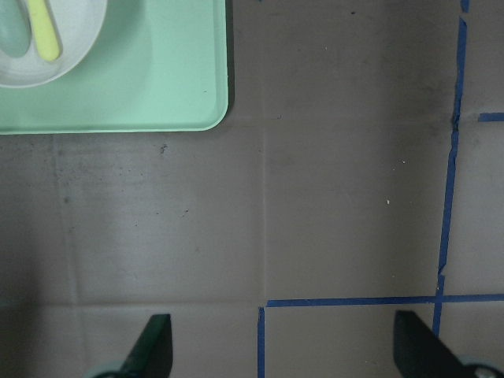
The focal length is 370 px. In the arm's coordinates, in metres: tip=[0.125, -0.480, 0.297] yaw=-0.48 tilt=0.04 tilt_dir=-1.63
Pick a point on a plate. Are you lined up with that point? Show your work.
Plate: pixel (79, 19)
Going straight down, the gripper lands at: (261, 204)
Gap right in the picture ≈ -0.199 m
Gap up in the picture ≈ 0.215 m
Picture right, in the arm's axes = (cos(yaw), sin(yaw)) = (cos(-0.48), sin(-0.48)) = (0.887, -0.462)
Picture up, in the arm's axes = (-sin(yaw), cos(yaw)) = (0.462, 0.887)
Move = gap right × picture right + gap up × picture up = -0.199 × (0.887, -0.462) + 0.215 × (0.462, 0.887) = (-0.077, 0.283) m
Target = tip + move = (0.125, -0.480) + (-0.077, 0.283) = (0.048, -0.197) m
Distance to move = √((-0.077)² + 0.283²) = 0.293 m
Lined up (within 0.02 m)? 0.293 ≥ 0.02, so no
